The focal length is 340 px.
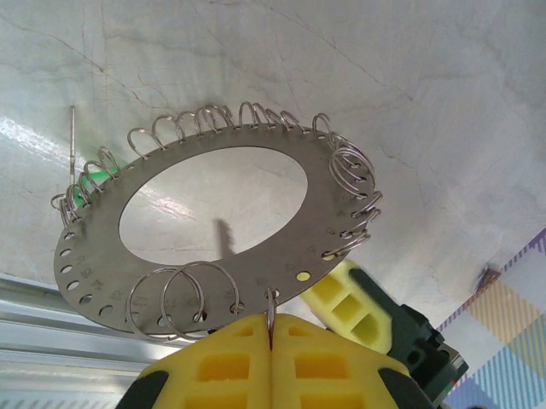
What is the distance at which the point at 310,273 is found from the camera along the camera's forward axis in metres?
0.12

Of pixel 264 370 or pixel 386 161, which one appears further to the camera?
pixel 386 161

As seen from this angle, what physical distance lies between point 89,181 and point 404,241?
348mm

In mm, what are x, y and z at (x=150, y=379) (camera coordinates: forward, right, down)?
(61, -21, 32)

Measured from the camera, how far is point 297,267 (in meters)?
0.12

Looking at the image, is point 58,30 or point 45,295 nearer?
point 58,30

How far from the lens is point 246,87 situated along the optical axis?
218 millimetres

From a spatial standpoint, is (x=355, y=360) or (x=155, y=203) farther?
(x=155, y=203)

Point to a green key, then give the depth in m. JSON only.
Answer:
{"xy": [101, 176], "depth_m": 0.208}

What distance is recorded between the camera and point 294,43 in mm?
216

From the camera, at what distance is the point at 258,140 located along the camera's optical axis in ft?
0.73

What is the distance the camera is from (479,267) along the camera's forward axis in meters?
0.55

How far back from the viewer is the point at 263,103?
0.753 feet

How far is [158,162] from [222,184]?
0.05 meters

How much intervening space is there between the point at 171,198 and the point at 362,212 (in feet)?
0.48

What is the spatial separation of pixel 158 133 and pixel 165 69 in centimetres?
3.9

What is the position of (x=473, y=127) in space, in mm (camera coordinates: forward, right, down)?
(342, 212, -81)

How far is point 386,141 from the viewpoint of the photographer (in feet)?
0.98

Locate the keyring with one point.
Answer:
(328, 217)
